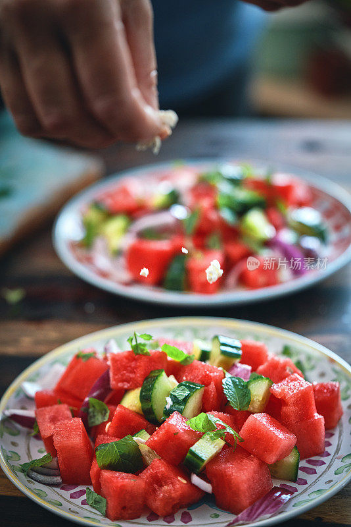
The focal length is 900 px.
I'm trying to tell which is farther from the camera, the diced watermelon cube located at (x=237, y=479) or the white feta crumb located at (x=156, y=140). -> white feta crumb
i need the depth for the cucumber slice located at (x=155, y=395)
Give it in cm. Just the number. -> 58.5
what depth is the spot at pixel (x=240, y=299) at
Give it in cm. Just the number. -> 77.7
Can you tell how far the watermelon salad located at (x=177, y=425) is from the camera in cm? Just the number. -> 56.6
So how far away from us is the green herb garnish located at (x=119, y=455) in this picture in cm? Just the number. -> 56.2
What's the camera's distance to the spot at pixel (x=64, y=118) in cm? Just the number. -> 63.0
